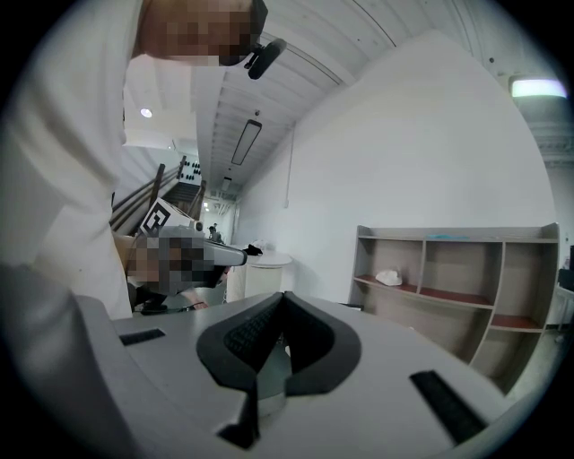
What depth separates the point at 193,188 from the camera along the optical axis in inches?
179.21

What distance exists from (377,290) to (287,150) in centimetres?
193.5

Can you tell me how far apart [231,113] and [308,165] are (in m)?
1.441

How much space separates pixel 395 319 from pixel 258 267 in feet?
3.015

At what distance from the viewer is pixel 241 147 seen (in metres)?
1.834

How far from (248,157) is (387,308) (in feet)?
10.495

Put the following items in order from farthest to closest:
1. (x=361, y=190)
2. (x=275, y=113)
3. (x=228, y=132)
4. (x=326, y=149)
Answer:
(x=228, y=132)
(x=275, y=113)
(x=326, y=149)
(x=361, y=190)

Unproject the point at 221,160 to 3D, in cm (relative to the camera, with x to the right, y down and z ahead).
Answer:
(-157.2, -154.7, 284.5)

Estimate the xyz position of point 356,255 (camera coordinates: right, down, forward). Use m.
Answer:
(0.348, 0.150, 0.632)

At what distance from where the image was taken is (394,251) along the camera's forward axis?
576mm

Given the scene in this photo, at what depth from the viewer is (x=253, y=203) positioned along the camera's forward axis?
9.481ft

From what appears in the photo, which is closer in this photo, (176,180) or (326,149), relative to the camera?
(326,149)

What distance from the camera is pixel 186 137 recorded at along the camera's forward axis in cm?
417.1

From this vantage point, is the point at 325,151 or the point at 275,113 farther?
the point at 275,113

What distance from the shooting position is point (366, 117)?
75.6cm

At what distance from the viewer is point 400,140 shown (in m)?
0.563

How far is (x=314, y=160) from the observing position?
124.5cm

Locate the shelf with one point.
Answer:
[502, 238]
